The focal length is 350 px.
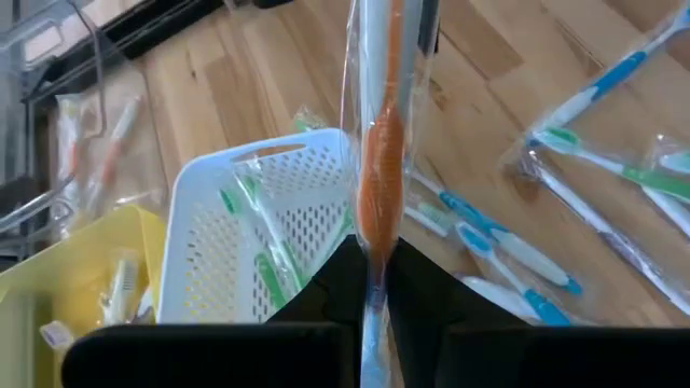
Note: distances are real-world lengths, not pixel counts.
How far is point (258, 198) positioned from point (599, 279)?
10.44 inches

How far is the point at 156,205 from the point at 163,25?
25.8cm

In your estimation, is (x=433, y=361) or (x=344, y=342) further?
(x=433, y=361)

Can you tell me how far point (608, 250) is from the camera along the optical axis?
0.809 feet

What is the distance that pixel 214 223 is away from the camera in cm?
28.8

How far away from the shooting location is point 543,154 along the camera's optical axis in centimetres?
28.0

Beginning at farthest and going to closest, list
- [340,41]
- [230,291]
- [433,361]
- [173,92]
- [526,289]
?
[173,92] → [340,41] → [230,291] → [526,289] → [433,361]

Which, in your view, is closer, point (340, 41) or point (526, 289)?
point (526, 289)

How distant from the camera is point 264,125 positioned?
37.8cm

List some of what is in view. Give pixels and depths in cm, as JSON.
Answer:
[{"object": "orange toothbrush", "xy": [380, 174], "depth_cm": 9.0}, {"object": "white basket", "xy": [243, 231], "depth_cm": 30.5}]

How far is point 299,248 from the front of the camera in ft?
1.006

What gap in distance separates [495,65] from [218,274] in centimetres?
30.9

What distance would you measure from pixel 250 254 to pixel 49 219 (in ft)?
0.923

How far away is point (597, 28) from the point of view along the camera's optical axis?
1.008 ft

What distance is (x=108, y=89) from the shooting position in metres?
0.454

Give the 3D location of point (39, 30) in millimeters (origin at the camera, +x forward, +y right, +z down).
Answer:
(400, -357, -193)

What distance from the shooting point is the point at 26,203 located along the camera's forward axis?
1.357ft

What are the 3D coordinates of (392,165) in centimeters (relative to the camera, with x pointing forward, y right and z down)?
(9.0, 1.2, -0.8)
